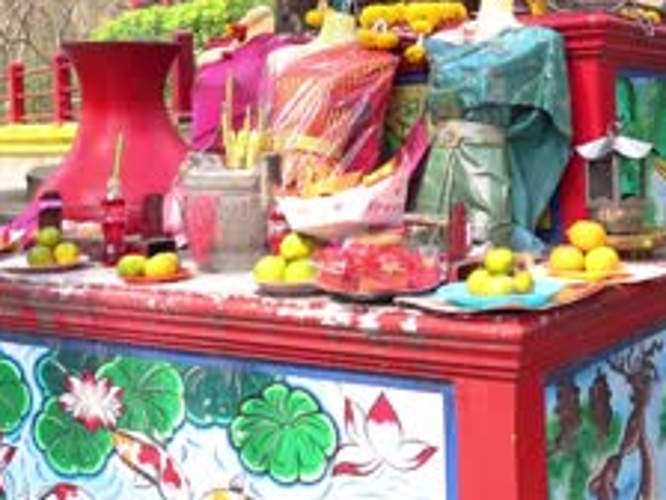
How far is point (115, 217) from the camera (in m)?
3.078
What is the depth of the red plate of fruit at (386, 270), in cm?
239.7
